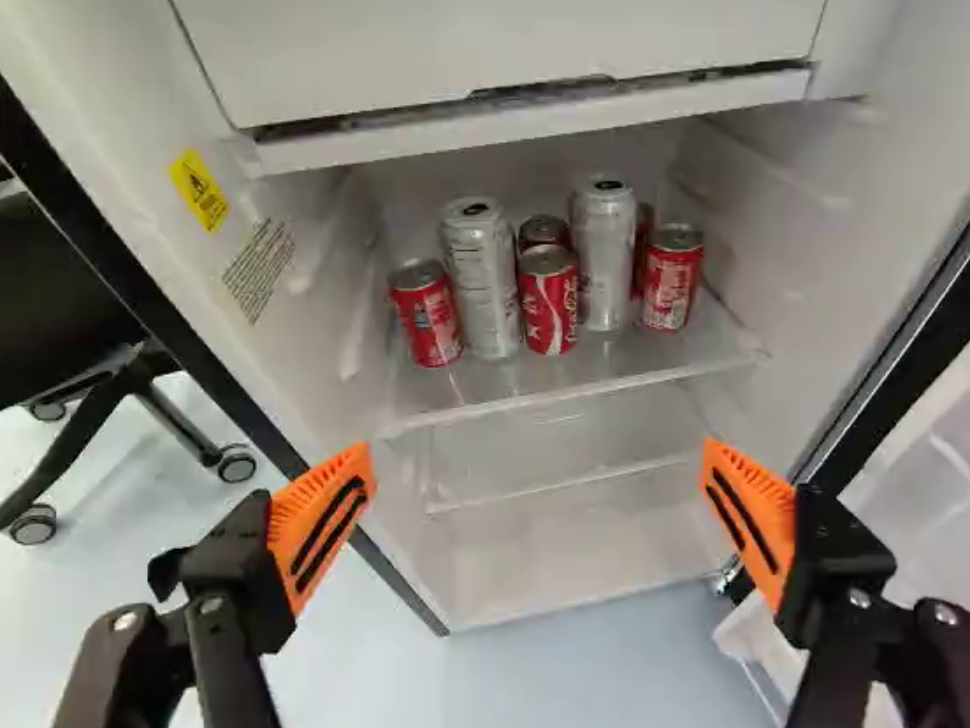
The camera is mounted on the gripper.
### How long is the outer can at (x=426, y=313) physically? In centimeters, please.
Approx. 10.9 cm

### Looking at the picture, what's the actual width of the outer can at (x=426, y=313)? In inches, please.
Approx. 2.1 in

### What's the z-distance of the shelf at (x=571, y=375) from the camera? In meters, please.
Approx. 0.429 m

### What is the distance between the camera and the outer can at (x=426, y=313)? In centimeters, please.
Approx. 40.1 cm

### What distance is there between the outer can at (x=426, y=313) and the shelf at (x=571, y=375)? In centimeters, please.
Approx. 15.7 cm

